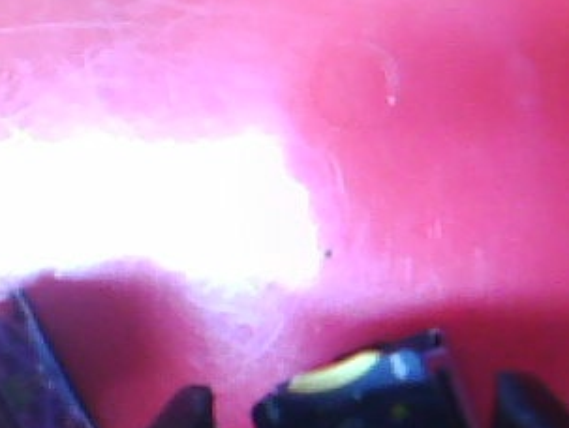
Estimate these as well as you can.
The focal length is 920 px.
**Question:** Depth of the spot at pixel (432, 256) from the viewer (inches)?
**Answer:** 6.4 inches

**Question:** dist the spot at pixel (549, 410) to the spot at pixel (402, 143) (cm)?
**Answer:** 7.0 centimeters

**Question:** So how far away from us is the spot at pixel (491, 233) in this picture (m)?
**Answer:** 0.161 meters

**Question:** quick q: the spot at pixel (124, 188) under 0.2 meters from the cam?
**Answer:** yes

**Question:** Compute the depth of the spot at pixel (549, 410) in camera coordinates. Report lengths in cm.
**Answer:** 10.1 centimeters

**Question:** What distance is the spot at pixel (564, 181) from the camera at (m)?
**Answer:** 0.159 meters

